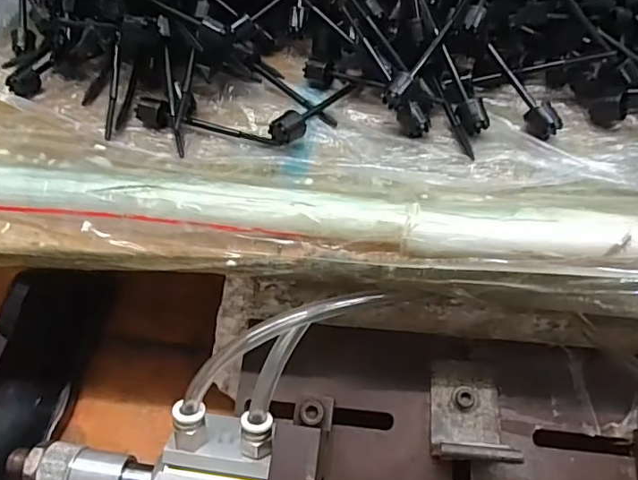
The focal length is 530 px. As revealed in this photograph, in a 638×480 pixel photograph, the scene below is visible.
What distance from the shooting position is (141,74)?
0.329m

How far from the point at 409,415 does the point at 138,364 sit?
19.8 cm

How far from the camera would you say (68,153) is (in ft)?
0.943

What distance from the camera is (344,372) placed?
0.302m

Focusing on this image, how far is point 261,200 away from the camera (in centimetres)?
24.0

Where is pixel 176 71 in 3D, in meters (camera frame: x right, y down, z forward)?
(-0.083, -0.098, 0.305)

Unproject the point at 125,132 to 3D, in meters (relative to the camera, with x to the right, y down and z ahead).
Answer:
(-0.112, -0.062, 0.304)

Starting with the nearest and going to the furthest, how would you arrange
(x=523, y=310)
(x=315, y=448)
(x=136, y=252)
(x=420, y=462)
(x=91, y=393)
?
(x=315, y=448) → (x=136, y=252) → (x=420, y=462) → (x=523, y=310) → (x=91, y=393)

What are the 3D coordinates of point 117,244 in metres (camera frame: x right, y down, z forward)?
(-0.096, 0.002, 0.250)

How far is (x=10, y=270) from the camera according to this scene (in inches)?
16.02

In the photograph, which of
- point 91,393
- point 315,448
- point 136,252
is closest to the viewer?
point 315,448

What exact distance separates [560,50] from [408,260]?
0.553 feet

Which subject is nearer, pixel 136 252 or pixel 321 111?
pixel 136 252

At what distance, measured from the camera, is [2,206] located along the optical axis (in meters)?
0.264

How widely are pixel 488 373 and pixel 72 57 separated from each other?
12.39 inches

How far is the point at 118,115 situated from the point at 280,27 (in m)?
0.118

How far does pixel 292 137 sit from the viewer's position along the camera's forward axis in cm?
27.7

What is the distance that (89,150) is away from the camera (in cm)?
29.0

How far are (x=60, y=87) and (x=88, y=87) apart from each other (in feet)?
0.068

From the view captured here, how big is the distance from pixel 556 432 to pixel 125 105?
11.92 inches

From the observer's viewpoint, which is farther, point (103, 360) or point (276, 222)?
point (103, 360)

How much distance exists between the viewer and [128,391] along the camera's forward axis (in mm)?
365

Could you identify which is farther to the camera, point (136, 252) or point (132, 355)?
point (132, 355)
